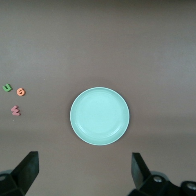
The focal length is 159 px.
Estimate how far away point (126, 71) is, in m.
0.533
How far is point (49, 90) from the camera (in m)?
0.549
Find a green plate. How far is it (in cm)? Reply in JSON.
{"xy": [99, 116], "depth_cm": 54.6}
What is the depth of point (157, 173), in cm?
56.6
